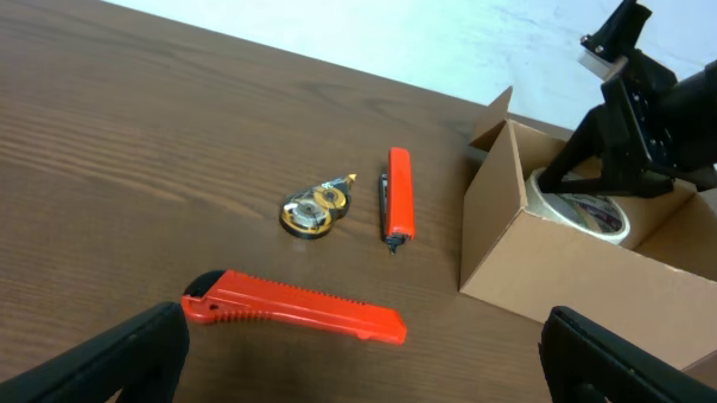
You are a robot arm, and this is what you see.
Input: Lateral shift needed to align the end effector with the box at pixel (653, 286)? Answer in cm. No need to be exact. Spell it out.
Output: nineteen centimetres to the right
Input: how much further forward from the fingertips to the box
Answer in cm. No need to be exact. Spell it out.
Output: thirteen centimetres
